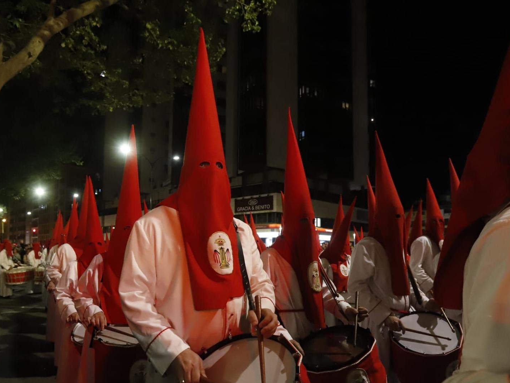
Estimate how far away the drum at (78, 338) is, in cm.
401.6
